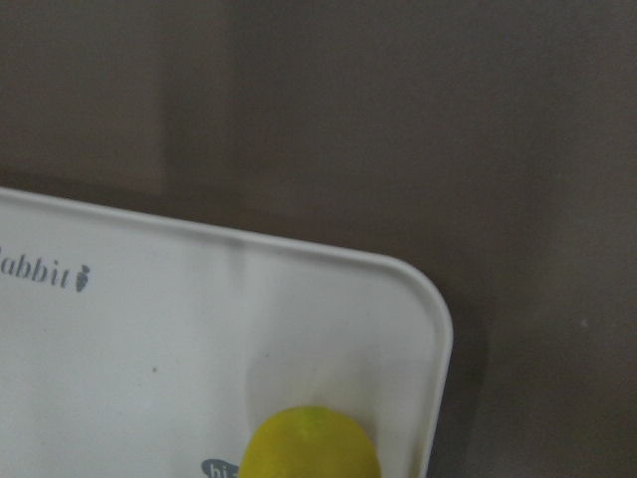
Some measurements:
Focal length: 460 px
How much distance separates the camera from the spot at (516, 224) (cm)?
Approx. 18.9 centimetres.
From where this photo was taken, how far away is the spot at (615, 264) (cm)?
Approx. 18.3 centimetres.
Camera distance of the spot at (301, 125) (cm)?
Approx. 20.4 centimetres.
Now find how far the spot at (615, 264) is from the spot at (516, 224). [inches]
Approx. 1.6 inches.
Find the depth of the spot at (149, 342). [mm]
Approx. 249 millimetres.
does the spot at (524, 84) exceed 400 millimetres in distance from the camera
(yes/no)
No.
